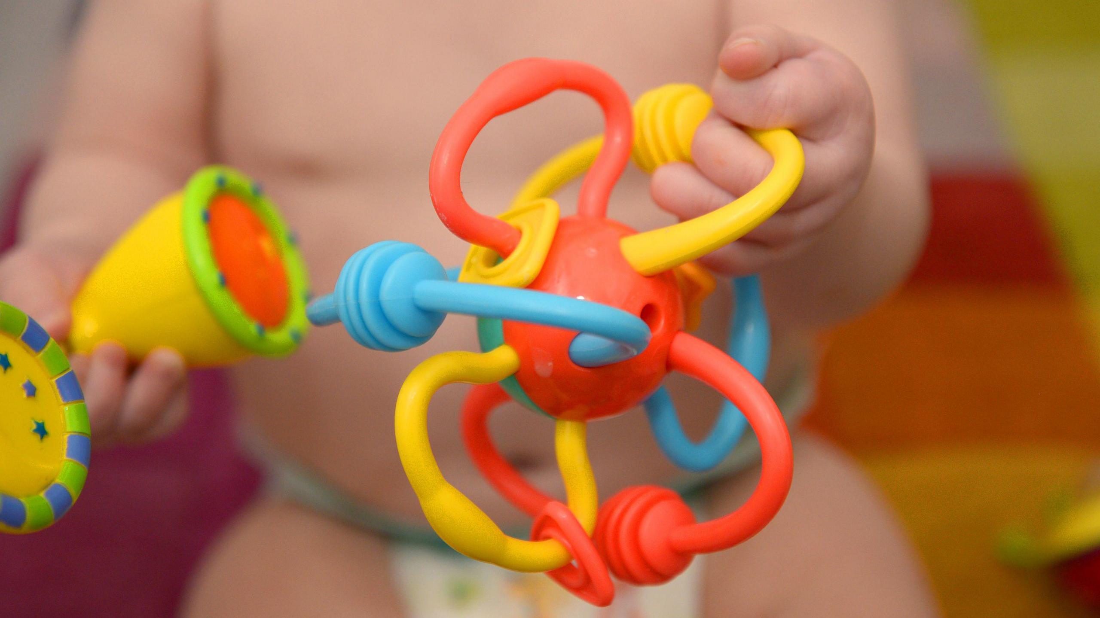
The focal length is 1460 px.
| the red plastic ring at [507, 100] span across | 52mm |
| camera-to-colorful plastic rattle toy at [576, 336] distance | 336mm |
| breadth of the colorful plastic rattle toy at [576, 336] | 129mm |
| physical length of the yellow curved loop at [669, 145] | 65mm |
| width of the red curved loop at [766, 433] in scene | 45mm |
